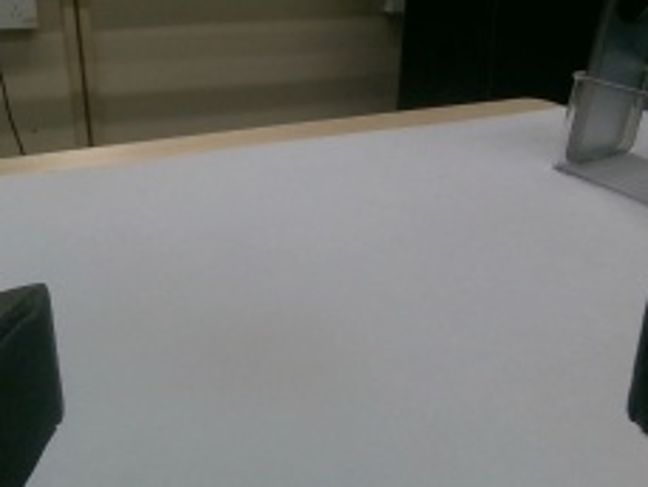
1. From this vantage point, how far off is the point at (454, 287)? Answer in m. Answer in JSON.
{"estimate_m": 0.326}
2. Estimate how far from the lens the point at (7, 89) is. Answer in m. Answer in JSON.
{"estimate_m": 1.350}
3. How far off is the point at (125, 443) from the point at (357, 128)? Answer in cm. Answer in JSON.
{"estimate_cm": 46.3}
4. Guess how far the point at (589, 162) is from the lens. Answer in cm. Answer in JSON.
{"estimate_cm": 50.0}
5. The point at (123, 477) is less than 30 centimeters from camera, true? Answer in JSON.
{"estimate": true}
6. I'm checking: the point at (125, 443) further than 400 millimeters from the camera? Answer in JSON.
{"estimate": false}
